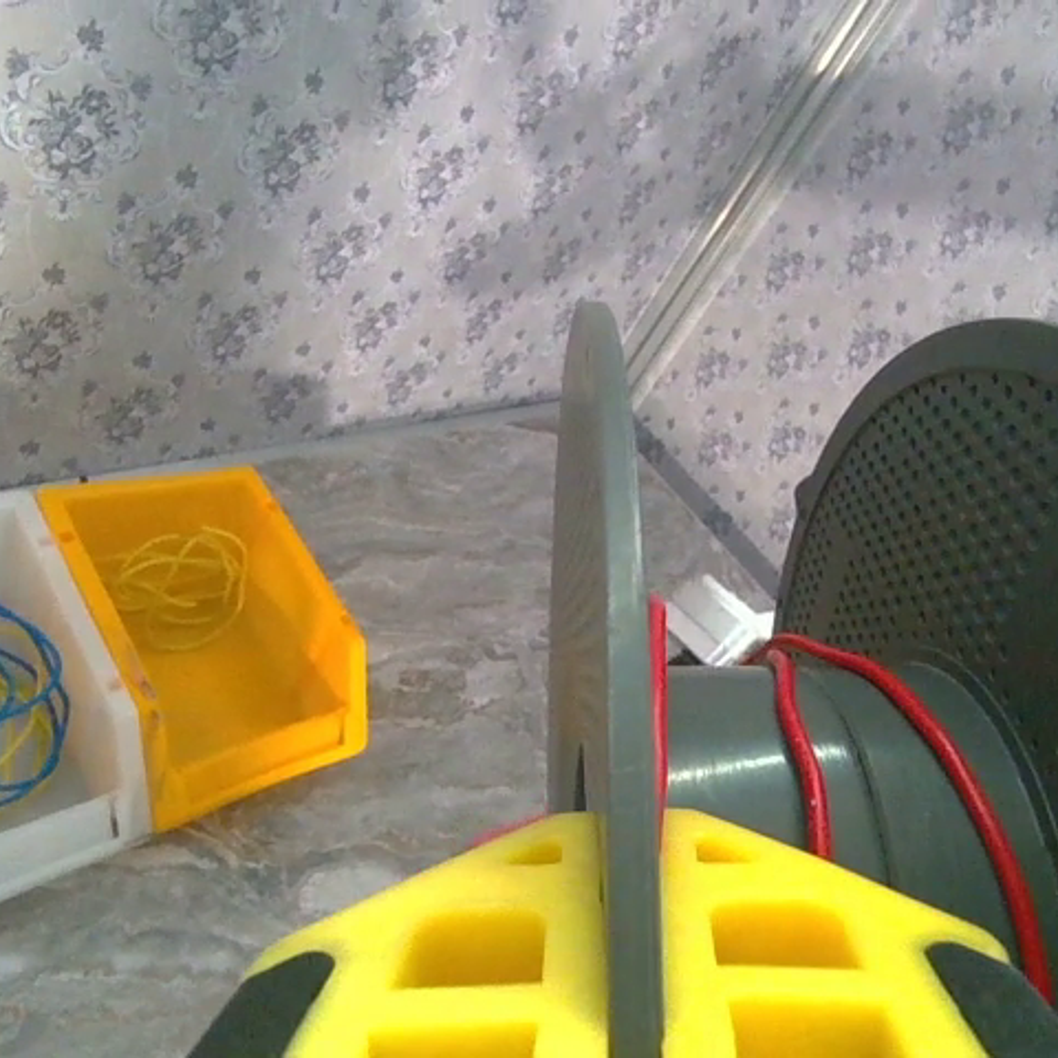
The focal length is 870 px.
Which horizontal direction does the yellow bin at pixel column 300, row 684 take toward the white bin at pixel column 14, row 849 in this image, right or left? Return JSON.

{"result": "left"}

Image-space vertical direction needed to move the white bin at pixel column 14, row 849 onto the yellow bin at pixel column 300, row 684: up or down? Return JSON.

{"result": "up"}

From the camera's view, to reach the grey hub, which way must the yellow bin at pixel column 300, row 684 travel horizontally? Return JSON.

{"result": "right"}

